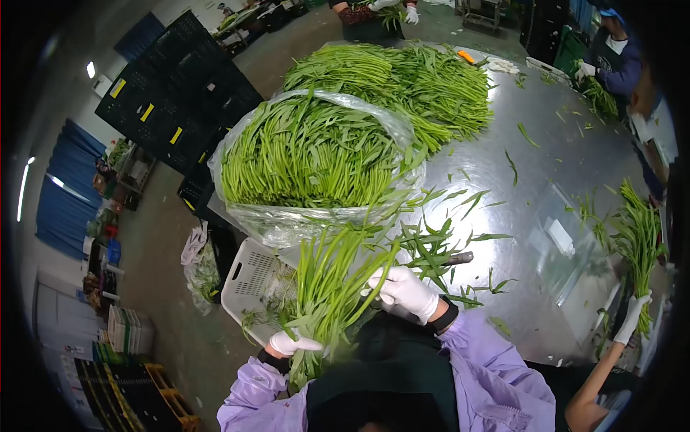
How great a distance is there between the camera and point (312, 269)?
38.2 centimetres

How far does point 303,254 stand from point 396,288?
184mm

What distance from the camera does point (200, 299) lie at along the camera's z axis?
1.358 metres

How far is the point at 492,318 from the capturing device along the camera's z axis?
0.444 metres

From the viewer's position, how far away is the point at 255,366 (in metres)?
0.318

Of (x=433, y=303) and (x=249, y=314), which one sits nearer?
(x=433, y=303)

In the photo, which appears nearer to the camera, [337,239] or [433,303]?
[433,303]

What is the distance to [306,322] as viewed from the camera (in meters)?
0.328

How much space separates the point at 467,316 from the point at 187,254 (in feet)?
6.609

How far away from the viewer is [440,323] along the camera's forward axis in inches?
12.39

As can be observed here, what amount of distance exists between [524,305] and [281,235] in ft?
2.509

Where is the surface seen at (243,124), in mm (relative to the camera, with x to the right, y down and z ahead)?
(-340, -290, 623)

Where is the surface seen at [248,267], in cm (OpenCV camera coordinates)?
(-55.1, 29.9, 111.6)

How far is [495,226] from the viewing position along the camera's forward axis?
52.6 cm

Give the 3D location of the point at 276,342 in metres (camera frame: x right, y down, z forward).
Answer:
(-0.136, 0.246, 0.353)

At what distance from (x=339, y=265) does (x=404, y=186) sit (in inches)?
15.34

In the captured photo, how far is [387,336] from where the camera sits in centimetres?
47.5

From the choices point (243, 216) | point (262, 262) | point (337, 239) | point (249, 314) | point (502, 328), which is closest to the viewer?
point (337, 239)

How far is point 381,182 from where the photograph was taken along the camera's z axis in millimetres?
664

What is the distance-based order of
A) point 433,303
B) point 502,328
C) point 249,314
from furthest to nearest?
point 249,314, point 502,328, point 433,303

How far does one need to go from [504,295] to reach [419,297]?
351mm

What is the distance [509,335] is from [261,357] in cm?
60.4

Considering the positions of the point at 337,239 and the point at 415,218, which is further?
the point at 415,218
